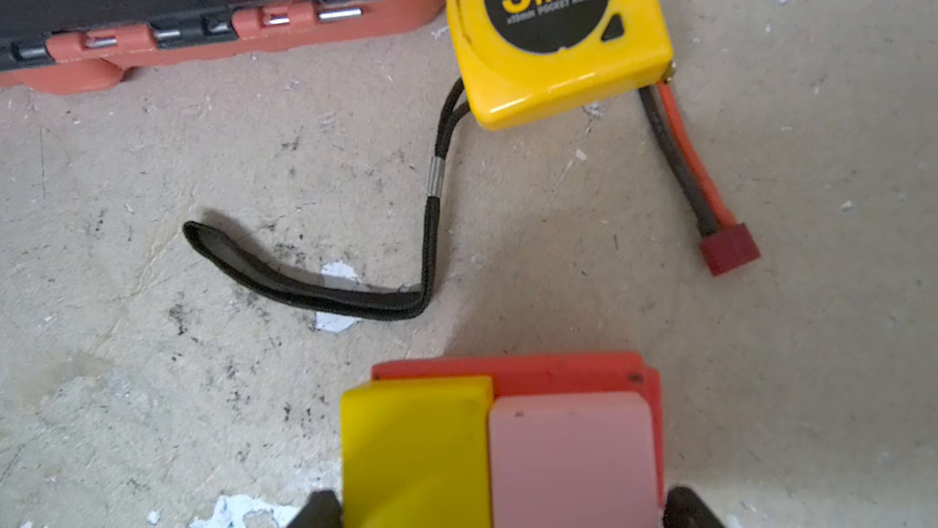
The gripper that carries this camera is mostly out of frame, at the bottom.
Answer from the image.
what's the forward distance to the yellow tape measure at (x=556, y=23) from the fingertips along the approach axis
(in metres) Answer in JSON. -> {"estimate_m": 0.08}
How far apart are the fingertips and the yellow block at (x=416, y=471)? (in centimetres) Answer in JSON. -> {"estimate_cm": 2}
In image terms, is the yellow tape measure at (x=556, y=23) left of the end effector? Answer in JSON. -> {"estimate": false}
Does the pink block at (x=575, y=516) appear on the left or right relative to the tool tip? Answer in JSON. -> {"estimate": "right"}
